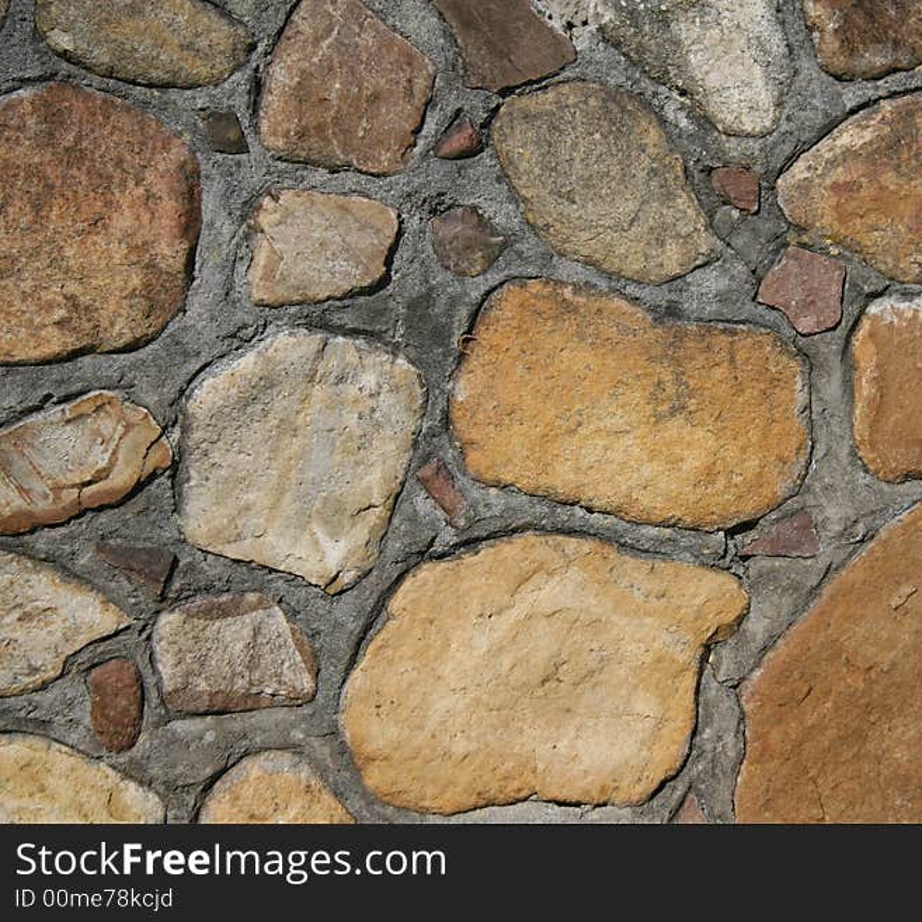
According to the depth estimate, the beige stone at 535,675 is 124 cm from the camera.
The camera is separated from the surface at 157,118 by 119 cm.
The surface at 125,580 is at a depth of 120 cm.
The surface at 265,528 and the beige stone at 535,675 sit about 21 cm from each other.
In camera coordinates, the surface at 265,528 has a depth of 121 cm.
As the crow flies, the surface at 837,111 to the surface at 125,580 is 58 cm.
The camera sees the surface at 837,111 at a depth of 125 cm.
